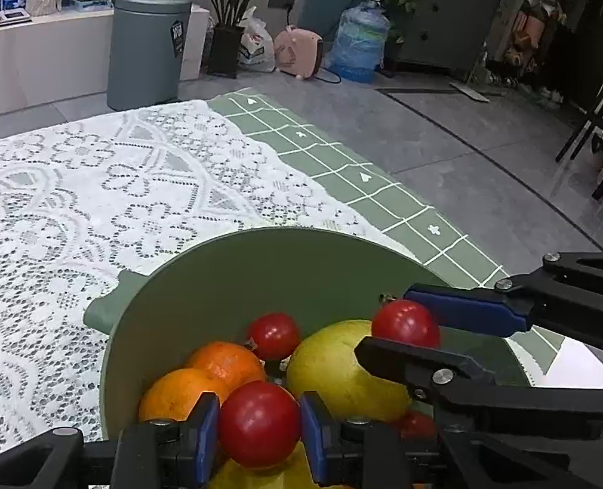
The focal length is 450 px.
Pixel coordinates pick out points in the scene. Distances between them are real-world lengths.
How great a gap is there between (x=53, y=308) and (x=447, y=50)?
3.19m

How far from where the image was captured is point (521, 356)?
0.34 m

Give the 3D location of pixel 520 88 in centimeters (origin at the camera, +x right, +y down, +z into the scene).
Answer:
(231.6, -169.4, 411.3)

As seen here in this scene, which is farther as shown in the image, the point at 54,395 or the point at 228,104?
the point at 228,104

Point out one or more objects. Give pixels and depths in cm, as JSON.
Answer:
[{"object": "green bowl", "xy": [202, 279], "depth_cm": 21.1}, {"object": "round red tomato", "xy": [260, 424], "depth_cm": 13.3}]

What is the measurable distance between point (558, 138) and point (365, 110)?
2.12m

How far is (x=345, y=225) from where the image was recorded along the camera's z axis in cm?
40.6

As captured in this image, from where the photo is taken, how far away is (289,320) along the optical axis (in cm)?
24.7

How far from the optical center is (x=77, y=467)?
78 mm

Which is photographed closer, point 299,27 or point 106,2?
point 106,2

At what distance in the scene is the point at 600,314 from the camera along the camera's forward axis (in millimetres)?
134

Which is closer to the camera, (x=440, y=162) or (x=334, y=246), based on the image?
(x=334, y=246)

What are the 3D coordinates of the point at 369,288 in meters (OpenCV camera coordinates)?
(0.040, 0.025, 0.255)

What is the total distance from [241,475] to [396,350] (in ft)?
0.25

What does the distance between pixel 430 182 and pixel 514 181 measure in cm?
60.7

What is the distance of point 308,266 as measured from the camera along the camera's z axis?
0.25m

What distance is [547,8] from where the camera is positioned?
12.956ft

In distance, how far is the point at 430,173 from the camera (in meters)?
1.62
